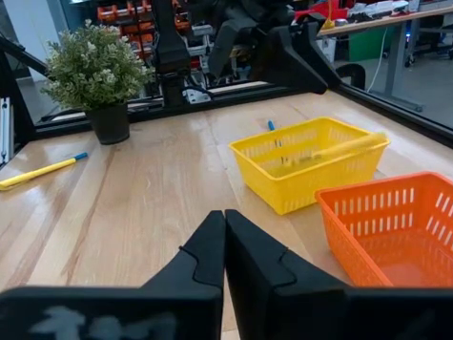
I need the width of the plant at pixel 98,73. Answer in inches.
It's about 6.6 in across.

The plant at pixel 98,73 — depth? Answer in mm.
About 525 mm from the camera.

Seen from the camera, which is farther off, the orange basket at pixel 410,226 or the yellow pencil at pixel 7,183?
It would be the yellow pencil.

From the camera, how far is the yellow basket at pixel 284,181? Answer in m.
The yellow basket at pixel 284,181 sits about 0.316 m away.

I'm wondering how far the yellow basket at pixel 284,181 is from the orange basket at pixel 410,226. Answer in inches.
approx 4.8 in

